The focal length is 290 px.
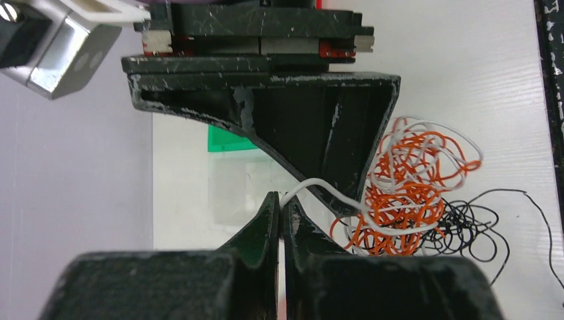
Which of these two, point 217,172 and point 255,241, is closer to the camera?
point 255,241

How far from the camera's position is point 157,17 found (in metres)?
0.098

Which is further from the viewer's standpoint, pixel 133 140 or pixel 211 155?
pixel 133 140

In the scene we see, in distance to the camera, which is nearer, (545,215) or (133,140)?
(545,215)

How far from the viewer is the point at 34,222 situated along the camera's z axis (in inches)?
19.92

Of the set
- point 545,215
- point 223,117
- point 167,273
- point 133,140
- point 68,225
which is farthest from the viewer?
point 133,140

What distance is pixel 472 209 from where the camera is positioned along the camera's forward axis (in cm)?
32.3

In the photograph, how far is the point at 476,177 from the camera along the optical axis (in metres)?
0.322

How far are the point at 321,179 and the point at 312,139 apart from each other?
0.021 m

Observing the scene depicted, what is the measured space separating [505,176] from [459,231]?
0.254ft

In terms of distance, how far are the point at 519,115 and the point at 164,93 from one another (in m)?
0.356

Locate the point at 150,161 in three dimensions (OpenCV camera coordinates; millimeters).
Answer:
(-327, 0, 688)

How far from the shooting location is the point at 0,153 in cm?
48.0

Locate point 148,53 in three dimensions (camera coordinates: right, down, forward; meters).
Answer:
(-0.047, -0.037, 0.098)

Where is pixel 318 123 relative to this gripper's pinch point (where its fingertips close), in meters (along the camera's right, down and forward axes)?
(0.016, -0.035, -0.020)

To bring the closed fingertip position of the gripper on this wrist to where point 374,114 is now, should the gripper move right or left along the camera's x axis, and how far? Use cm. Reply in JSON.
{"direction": "right", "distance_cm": 4.0}

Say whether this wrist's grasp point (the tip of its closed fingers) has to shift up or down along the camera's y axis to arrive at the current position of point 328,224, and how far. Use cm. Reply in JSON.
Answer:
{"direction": "down", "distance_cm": 7.3}

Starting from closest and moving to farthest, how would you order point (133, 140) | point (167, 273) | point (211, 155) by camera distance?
point (167, 273) < point (211, 155) < point (133, 140)

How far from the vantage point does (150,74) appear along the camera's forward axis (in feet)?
0.309

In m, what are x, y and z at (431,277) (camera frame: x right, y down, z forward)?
(0.016, 0.013, 0.032)

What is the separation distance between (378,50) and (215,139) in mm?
273

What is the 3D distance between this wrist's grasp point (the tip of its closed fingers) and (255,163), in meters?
0.354

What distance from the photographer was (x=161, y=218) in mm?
647

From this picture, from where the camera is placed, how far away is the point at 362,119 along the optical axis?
13.0cm

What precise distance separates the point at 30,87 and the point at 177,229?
543mm

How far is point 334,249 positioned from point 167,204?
24.75 inches

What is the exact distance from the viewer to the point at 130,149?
66.0 centimetres
